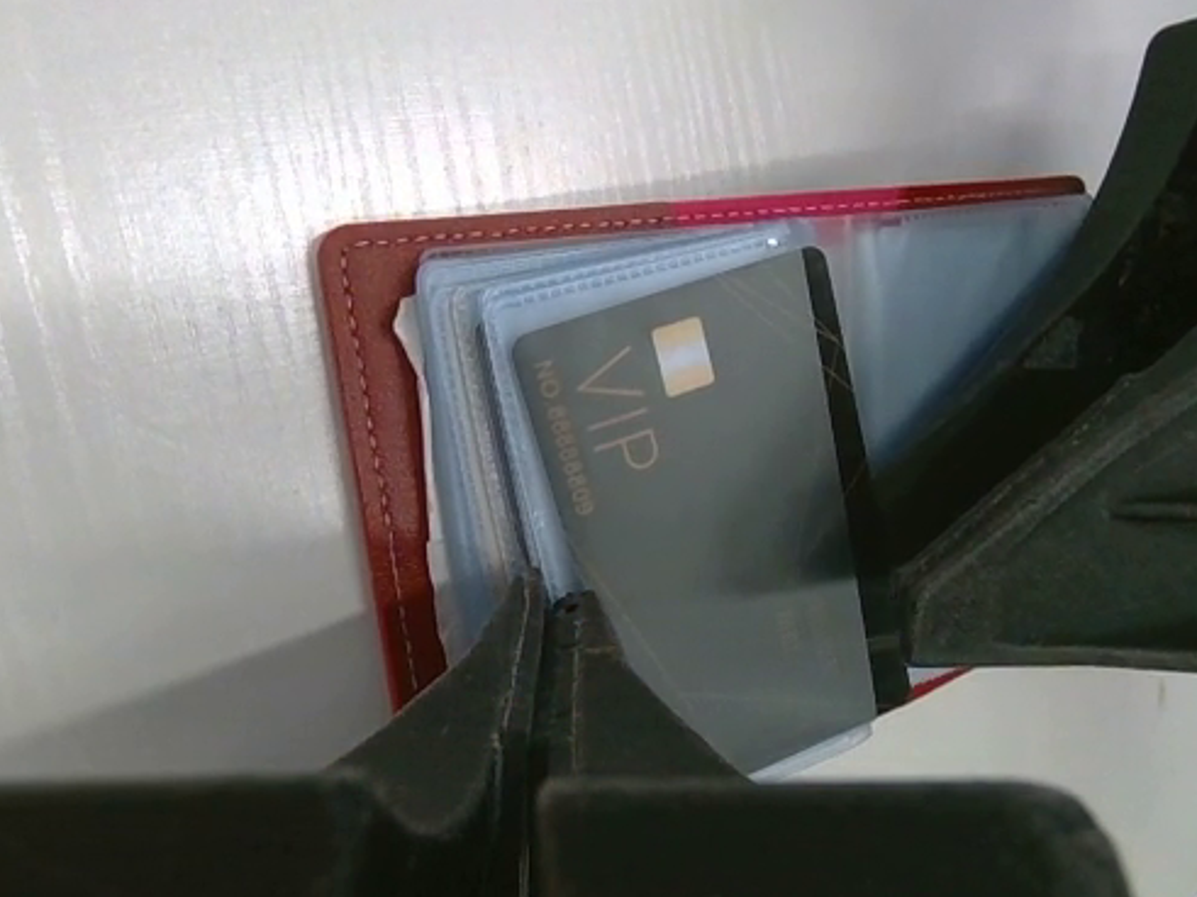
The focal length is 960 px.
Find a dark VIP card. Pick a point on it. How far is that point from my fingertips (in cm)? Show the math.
Where the fingertips would meet: at (567, 615), depth ~ 14.9 cm
Dark VIP card: at (700, 508), depth ~ 15.4 cm
Forward = object depth - fingertip depth = 15.4 - 14.9 = 0.5 cm
Right of the fingertips ~ 2.1 cm
Down from the fingertips ~ -1.7 cm
Straight-line distance = sqrt(forward**2 + right**2 + down**2) = sqrt(0.5**2 + 2.1**2 + (-1.7)**2) = 2.7 cm
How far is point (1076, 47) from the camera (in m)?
0.245
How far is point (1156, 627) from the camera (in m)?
0.141
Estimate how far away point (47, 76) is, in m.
0.117
